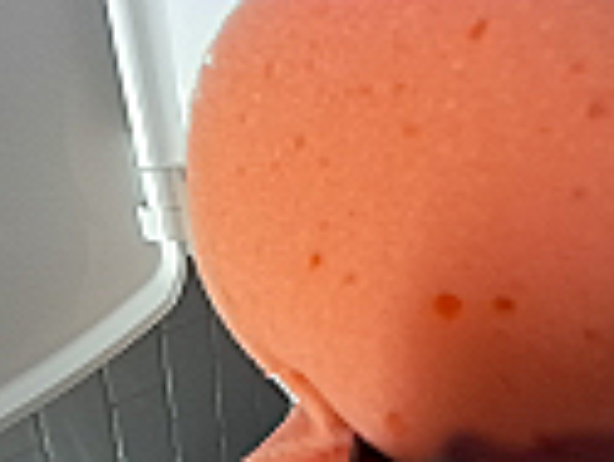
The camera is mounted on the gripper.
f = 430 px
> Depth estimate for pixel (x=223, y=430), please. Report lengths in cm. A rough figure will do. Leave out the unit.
75
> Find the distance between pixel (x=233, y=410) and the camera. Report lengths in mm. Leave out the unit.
752
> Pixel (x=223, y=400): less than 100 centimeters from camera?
Yes
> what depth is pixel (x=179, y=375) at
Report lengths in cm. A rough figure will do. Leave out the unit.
65
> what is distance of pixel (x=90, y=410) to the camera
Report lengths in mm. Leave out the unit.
572
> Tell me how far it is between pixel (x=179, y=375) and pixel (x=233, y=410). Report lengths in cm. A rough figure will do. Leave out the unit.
15
